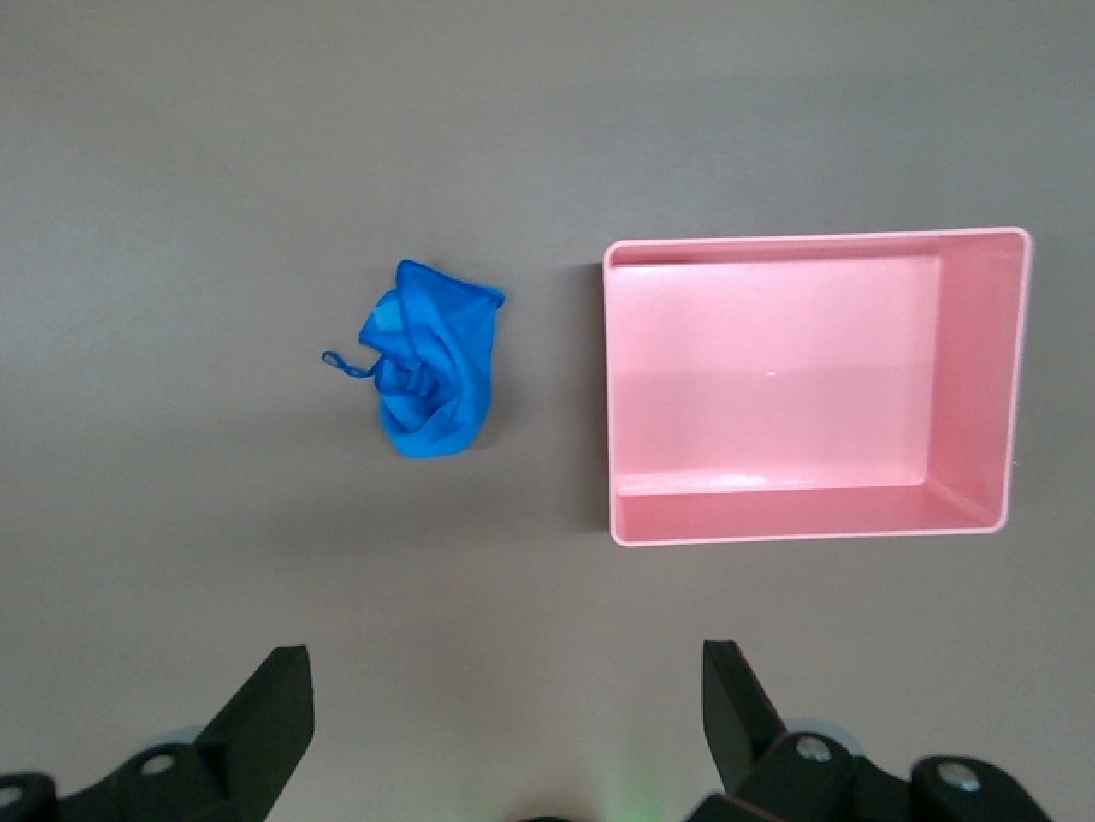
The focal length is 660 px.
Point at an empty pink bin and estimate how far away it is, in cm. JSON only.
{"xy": [813, 386], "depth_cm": 61.1}
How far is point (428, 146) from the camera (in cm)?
57.7
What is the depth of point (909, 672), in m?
0.664
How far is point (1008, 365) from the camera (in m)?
0.524
